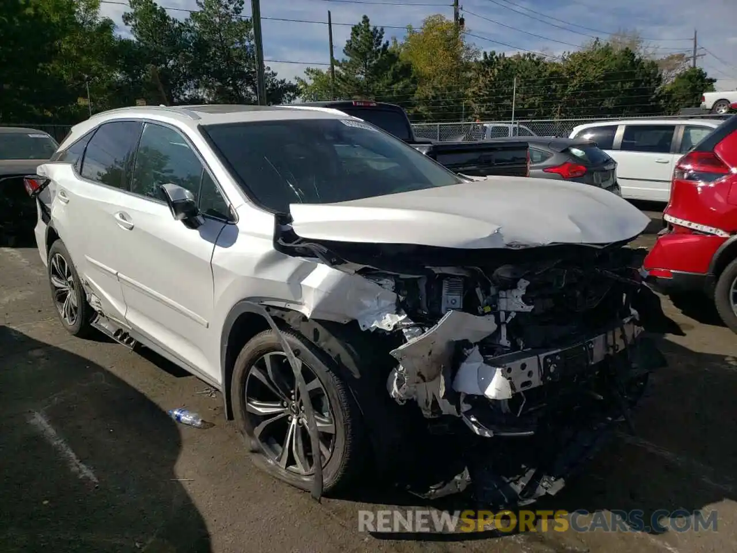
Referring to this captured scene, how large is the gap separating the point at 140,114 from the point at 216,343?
189 centimetres

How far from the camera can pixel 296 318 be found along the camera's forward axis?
275 cm

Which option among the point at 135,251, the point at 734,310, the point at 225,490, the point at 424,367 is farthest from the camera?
the point at 734,310

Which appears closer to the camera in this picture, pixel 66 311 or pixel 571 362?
pixel 571 362

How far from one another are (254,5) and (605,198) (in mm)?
17061

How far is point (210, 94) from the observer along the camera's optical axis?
4731 cm

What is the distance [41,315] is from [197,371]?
309 cm

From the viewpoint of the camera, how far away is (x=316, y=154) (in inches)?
146

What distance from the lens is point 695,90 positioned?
3994 cm

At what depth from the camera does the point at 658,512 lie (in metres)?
2.80

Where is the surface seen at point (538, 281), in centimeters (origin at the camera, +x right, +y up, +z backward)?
(78, -2, -274)

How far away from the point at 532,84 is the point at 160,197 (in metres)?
39.6

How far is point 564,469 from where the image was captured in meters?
2.69

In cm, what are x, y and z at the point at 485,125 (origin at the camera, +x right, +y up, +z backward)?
(448, 579, -2300)

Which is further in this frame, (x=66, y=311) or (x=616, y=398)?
(x=66, y=311)

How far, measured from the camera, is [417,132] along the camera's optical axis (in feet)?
90.3

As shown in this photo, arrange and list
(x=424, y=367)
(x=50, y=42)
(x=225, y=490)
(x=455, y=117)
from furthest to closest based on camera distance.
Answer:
(x=455, y=117), (x=50, y=42), (x=225, y=490), (x=424, y=367)

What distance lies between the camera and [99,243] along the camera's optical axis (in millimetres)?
4242

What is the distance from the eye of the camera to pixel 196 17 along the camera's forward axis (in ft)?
154

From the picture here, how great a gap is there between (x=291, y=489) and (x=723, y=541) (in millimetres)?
1983

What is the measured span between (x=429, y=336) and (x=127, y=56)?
4936cm

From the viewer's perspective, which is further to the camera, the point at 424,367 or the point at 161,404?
the point at 161,404

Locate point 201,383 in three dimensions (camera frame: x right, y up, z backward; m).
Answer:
(-1.19, -0.76, -4.26)
